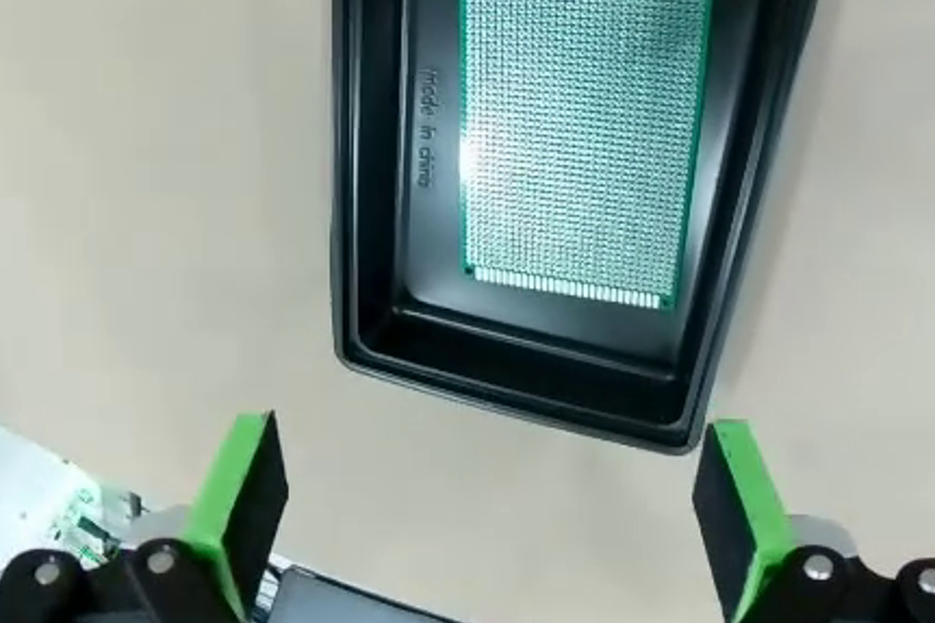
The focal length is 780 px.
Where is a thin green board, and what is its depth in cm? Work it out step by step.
Location: (582, 46)
Edge pixels: (464, 123), (700, 137)
Size in the image = sqrt((700 - 464)^2 + (137 - 123)^2) = 236 px
True size ≈ 7.9 cm
Depth = focal length * true size / size in the image = 780 * 7.9 / 236 = 26.1 cm
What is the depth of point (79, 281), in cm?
36.4
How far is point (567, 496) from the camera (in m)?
0.326
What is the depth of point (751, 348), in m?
0.269
